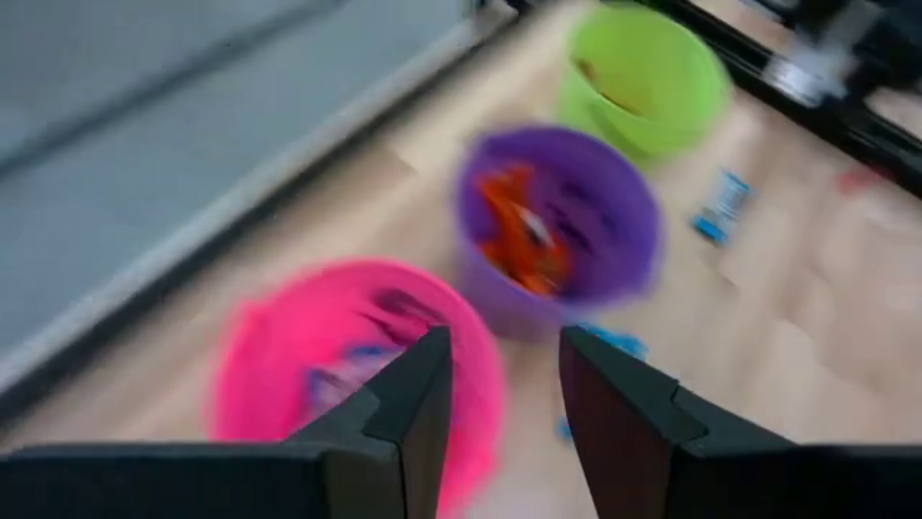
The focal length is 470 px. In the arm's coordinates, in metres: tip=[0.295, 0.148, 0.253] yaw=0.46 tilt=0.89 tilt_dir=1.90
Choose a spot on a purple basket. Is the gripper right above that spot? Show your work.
Purple basket: pixel (591, 195)
Spot straight below the gripper: (423, 474)
Offset right in the picture ≈ 0.120 m
Offset up in the picture ≈ 0.199 m
Picture right, in the arm's axes = (cos(yaw), sin(yaw)) = (cos(0.46), sin(0.46)) = (0.896, 0.444)
Picture up, in the arm's axes = (-sin(yaw), cos(yaw)) = (-0.444, 0.896)
Move = offset right × picture right + offset up × picture up = 0.120 × (0.896, 0.444) + 0.199 × (-0.444, 0.896) = (0.019, 0.232) m
New position = tip + move = (0.295, 0.148) + (0.019, 0.232) = (0.314, 0.380) m
Distance to move = √(0.019² + 0.232²) = 0.233 m
Lined up (within 0.02 m)? 0.233 ≥ 0.02, so no
